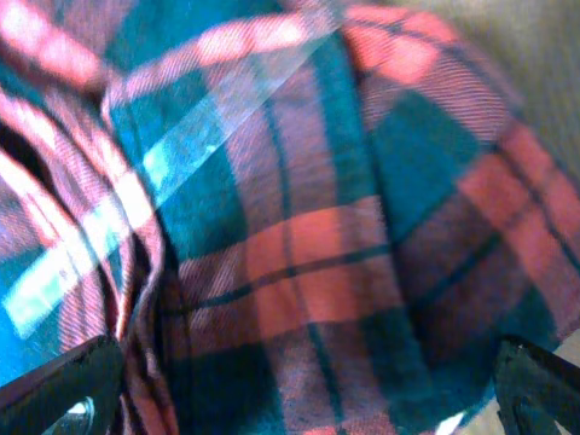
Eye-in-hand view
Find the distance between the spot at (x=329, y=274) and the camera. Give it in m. Approximately 0.091 m.
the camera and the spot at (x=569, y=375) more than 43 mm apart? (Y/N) Y
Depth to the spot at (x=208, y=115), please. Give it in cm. That's 10.6 cm.
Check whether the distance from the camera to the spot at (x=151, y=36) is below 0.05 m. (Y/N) N
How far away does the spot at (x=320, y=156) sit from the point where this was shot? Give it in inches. Close to 3.9 in.
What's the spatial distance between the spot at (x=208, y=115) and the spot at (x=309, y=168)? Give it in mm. My estimate is 32 mm.
